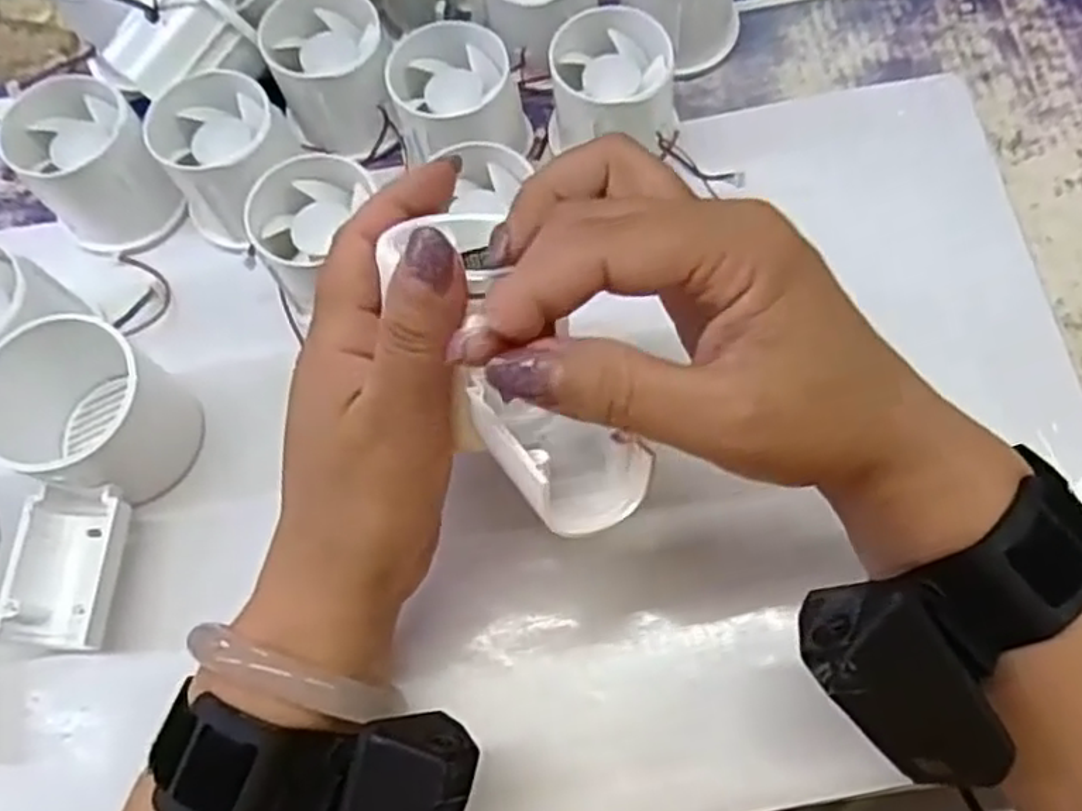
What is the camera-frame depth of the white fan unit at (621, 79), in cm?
37.4
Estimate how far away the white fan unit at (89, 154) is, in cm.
37.1
